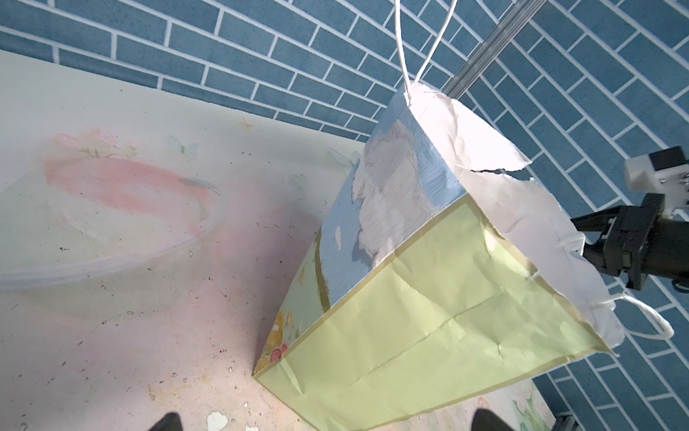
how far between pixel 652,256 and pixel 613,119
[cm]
About 40.2cm

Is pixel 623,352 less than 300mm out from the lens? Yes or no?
No

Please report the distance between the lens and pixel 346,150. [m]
About 0.697m

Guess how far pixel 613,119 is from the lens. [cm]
About 61.2cm

